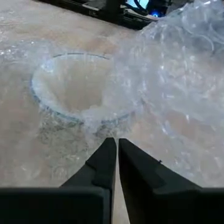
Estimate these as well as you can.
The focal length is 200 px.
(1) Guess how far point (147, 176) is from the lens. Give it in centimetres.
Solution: Around 6.5 cm.
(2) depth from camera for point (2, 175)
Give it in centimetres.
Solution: 19.0 cm or so.
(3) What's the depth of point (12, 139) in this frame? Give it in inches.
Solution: 8.8 in or so.
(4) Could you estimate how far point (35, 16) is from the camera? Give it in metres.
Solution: Its depth is about 0.493 m.
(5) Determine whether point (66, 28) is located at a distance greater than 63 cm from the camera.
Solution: No
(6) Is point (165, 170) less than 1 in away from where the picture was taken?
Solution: No
